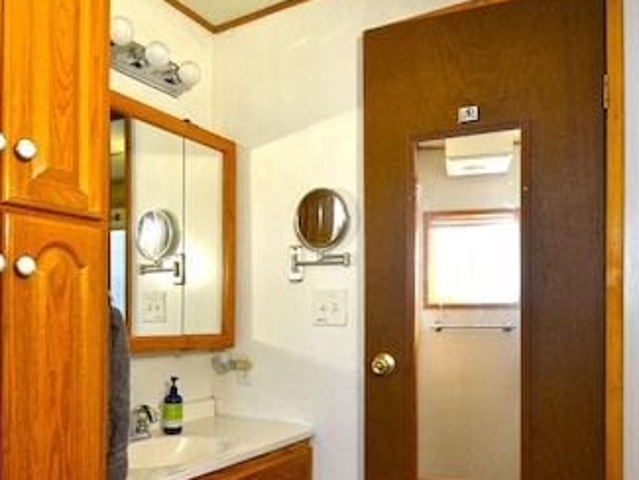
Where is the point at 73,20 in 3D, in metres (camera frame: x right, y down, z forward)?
(-0.50, -0.43, 1.10)

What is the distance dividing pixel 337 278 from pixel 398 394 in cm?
49

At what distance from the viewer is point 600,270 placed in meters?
1.49

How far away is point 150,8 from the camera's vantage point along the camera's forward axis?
2077mm

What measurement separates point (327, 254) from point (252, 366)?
0.57 metres

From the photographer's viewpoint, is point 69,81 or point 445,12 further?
point 445,12

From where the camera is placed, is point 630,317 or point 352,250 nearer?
point 630,317

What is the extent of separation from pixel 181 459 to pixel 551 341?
50.3 inches

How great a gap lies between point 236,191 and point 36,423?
1.42m

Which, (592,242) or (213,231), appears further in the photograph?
(213,231)

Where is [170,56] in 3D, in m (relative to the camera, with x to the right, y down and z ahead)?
(-0.59, -0.70, 2.13)

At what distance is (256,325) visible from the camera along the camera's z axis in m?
2.08

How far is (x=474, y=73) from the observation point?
5.77 ft

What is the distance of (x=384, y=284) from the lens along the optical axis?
5.86ft

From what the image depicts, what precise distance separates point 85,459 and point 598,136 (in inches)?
62.4

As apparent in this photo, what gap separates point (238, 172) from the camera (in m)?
2.22

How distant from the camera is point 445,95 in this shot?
179cm

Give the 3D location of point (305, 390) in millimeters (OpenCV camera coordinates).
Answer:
(-55, 594, 1928)

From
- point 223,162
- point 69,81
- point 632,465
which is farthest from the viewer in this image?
point 223,162

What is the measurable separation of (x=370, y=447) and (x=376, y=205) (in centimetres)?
85

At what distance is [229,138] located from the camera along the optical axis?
2262 mm

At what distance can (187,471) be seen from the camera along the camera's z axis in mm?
1304

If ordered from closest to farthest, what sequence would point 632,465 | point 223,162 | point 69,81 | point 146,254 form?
point 69,81 < point 632,465 < point 146,254 < point 223,162
